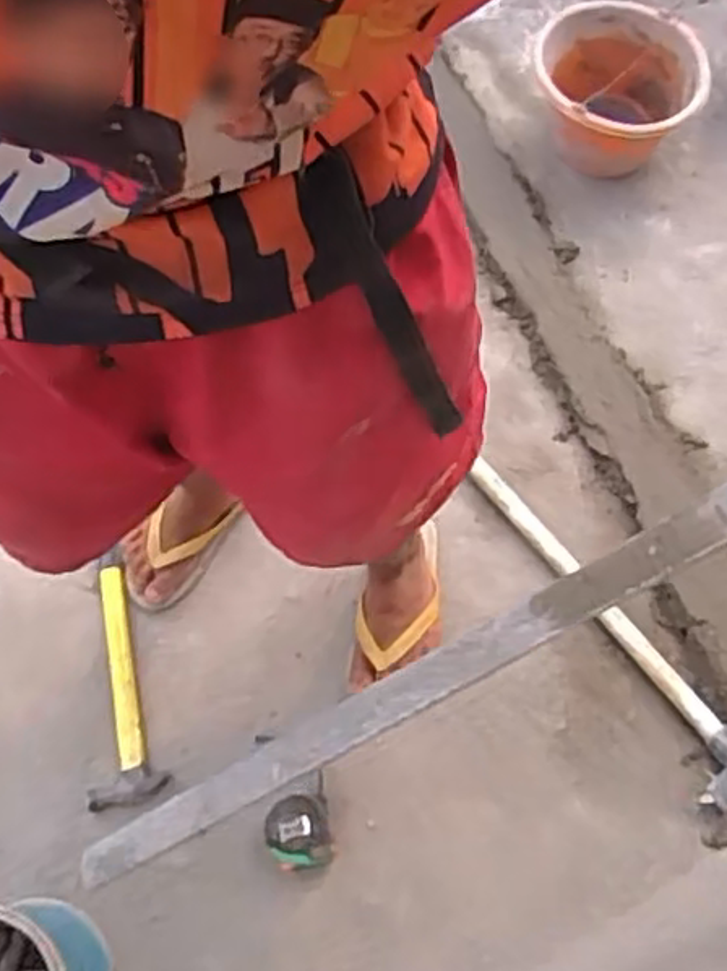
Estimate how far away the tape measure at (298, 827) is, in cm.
109.7
